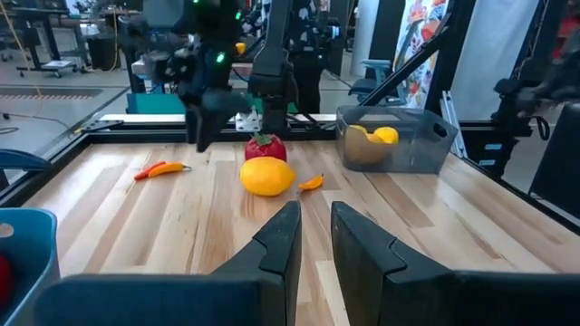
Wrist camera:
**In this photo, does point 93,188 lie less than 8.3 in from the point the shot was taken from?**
No.

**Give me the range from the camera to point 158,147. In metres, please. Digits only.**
0.573

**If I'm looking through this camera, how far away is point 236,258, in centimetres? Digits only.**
6.3

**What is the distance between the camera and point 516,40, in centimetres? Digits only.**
215.0

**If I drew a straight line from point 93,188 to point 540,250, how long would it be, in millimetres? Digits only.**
605

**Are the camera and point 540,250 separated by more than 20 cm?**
Yes.

